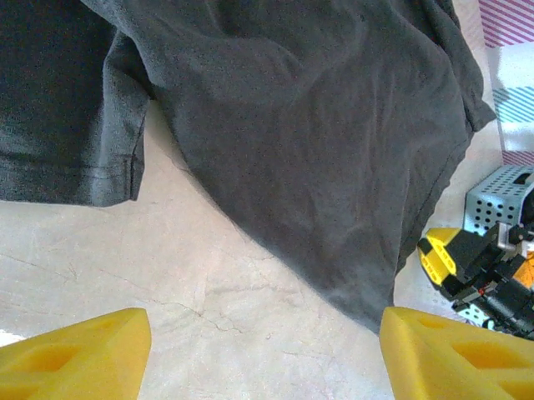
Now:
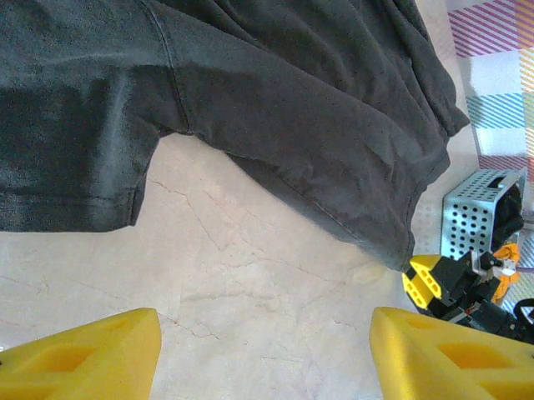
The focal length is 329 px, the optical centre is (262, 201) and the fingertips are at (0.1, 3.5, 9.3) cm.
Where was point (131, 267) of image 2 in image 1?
[157, 257]
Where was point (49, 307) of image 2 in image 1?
[76, 297]
